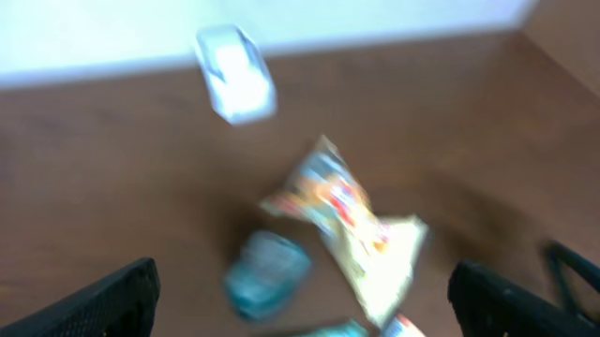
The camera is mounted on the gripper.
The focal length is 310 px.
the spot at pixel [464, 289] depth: 8.7cm.
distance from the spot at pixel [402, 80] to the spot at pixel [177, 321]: 54.8cm.
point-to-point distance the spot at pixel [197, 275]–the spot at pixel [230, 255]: 4.4cm.
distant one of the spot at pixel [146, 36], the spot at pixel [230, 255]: The spot at pixel [146, 36].
